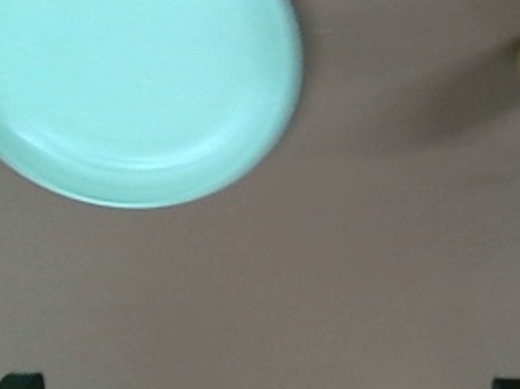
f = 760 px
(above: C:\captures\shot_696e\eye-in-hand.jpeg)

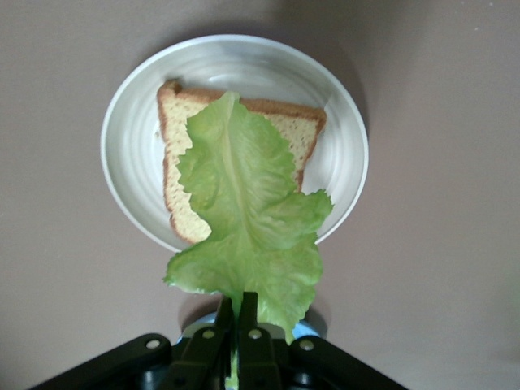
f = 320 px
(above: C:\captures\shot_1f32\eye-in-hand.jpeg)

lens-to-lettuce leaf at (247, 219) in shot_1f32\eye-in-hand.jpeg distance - 146 mm
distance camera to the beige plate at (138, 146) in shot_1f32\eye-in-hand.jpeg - 240 mm
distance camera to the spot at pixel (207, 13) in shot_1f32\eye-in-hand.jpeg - 198 mm
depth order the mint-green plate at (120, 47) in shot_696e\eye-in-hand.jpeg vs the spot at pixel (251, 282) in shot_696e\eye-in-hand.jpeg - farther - The spot at pixel (251, 282) in shot_696e\eye-in-hand.jpeg
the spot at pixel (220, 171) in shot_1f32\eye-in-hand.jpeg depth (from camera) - 145 mm
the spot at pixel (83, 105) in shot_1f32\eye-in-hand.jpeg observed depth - 234 mm
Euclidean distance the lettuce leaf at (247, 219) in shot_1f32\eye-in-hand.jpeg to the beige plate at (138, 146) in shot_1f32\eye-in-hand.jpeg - 138 mm
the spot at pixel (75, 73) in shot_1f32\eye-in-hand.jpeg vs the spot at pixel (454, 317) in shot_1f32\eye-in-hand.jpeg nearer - The spot at pixel (75, 73) in shot_1f32\eye-in-hand.jpeg
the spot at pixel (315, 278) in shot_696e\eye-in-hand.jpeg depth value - 567 mm
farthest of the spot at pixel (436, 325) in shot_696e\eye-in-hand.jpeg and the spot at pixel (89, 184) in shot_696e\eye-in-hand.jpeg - The spot at pixel (436, 325) in shot_696e\eye-in-hand.jpeg
